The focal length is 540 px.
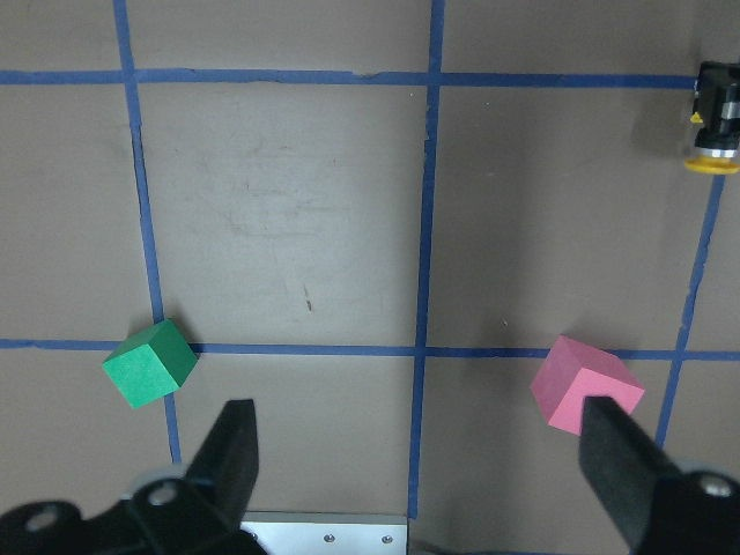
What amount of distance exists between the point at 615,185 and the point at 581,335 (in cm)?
13.8

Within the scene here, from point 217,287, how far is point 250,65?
189 millimetres

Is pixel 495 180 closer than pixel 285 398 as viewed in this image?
Yes

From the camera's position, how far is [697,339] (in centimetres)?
49.2

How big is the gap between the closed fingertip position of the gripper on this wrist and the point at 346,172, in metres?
0.31

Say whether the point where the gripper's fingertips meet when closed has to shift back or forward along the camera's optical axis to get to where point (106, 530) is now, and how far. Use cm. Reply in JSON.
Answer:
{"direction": "back", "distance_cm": 6.2}

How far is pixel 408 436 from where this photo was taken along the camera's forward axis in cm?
53.0

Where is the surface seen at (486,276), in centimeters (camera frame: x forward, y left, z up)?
(47.4, -9.4, -0.1)

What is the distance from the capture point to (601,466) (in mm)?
131

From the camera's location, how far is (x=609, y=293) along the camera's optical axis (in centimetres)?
47.8

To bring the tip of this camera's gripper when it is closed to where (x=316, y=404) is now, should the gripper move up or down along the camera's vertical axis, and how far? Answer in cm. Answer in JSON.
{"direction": "down", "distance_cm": 8.4}

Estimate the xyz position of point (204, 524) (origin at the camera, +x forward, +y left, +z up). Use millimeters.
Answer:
(88, 29, -41)

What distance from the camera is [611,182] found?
446mm

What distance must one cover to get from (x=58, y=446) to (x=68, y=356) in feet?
0.35

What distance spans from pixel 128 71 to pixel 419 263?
0.913 feet

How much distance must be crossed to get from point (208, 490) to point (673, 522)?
85 mm

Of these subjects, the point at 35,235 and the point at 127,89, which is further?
the point at 35,235

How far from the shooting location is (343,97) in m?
0.43

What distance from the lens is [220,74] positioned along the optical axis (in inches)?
16.57

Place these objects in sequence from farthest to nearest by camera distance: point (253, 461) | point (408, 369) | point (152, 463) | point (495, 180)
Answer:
point (152, 463) > point (408, 369) > point (495, 180) > point (253, 461)

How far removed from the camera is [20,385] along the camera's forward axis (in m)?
0.52

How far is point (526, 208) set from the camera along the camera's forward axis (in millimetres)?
454

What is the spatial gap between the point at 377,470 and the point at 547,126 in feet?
1.18

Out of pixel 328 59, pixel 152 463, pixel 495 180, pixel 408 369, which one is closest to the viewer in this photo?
pixel 328 59

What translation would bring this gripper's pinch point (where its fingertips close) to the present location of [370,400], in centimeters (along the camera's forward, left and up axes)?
(35.8, 2.0, -8.1)

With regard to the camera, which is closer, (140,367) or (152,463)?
(140,367)

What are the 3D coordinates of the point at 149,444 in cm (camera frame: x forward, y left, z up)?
(53.6, 22.8, -16.7)
